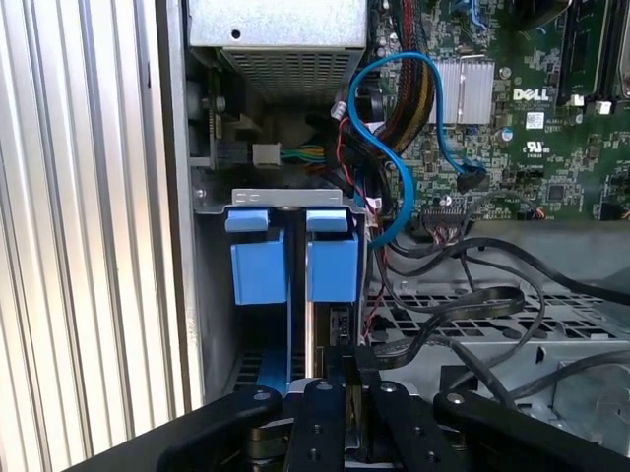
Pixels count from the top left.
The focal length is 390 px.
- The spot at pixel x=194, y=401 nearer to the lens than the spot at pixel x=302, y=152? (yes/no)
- Yes
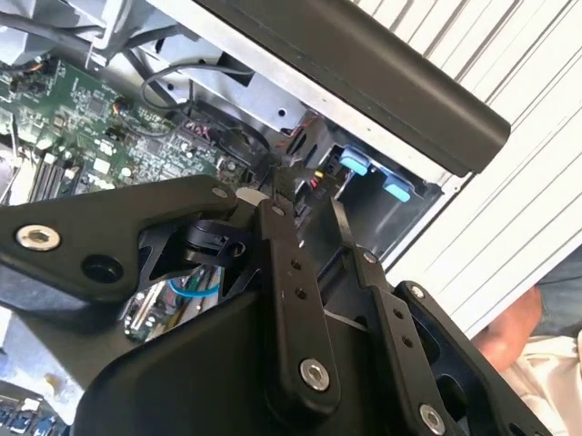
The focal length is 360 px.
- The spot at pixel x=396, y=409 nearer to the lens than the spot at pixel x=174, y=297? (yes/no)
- Yes
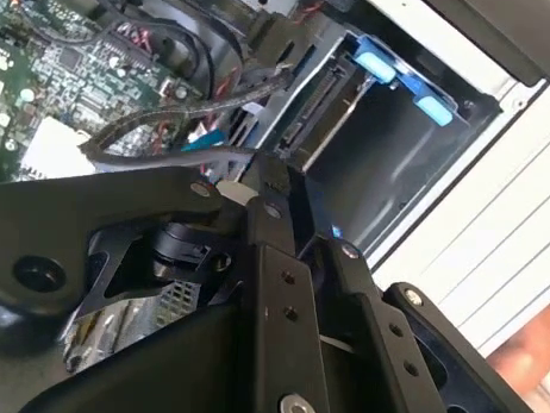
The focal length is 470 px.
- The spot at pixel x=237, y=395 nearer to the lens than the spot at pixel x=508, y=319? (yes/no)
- Yes
